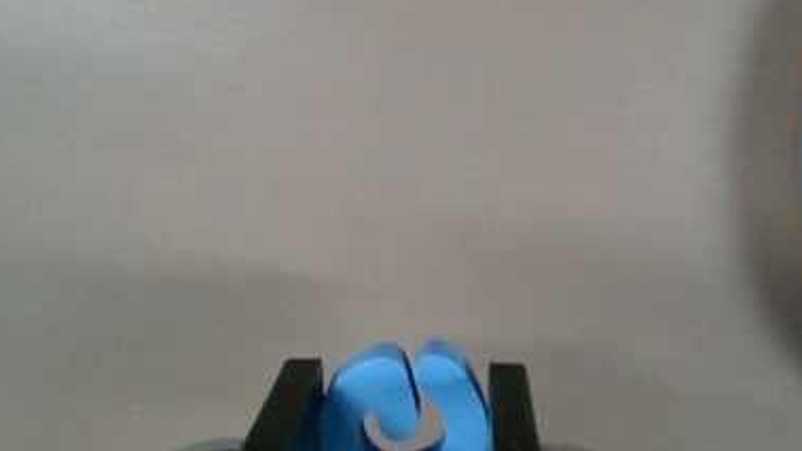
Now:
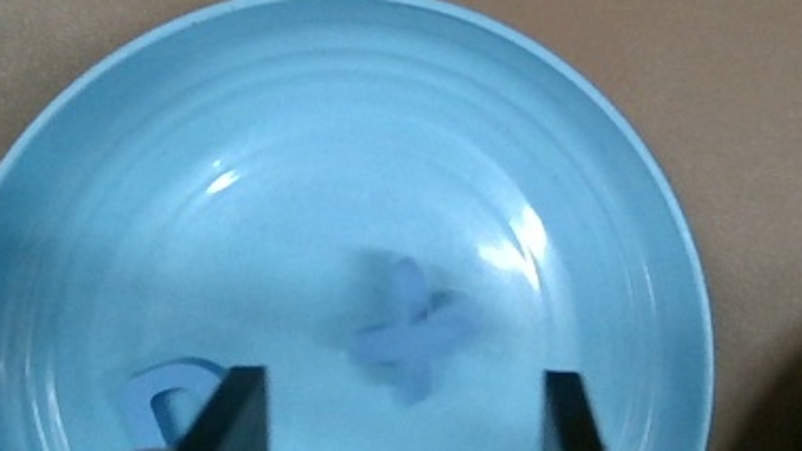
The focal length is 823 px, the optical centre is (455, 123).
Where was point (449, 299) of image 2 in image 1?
out of view
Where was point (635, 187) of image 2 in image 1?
out of view
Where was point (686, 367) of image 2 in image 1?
out of view
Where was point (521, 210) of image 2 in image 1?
out of view
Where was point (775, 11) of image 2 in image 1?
out of view
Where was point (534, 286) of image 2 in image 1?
out of view
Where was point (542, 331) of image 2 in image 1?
out of view
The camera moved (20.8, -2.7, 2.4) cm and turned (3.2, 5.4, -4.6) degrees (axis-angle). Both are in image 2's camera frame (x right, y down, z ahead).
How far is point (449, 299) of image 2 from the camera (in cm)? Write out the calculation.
In image 1: out of view, so can't triangulate
Depth by eye ≈ 23.1 cm
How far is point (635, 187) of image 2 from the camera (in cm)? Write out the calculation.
In image 1: out of view, so can't triangulate
Depth by eye ≈ 22.3 cm
